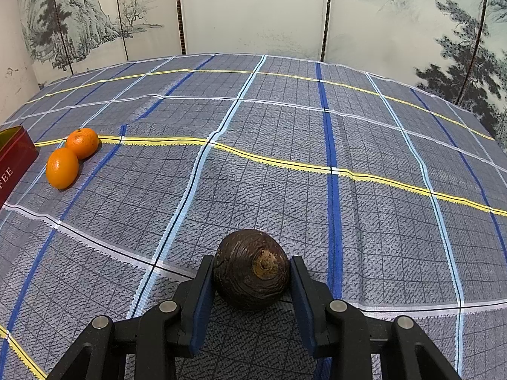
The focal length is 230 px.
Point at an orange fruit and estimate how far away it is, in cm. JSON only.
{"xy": [61, 164], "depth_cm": 15.2}
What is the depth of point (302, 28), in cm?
56.9
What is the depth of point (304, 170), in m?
0.176
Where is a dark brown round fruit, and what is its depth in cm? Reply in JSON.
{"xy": [250, 263], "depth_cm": 9.8}
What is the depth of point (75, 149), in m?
0.172
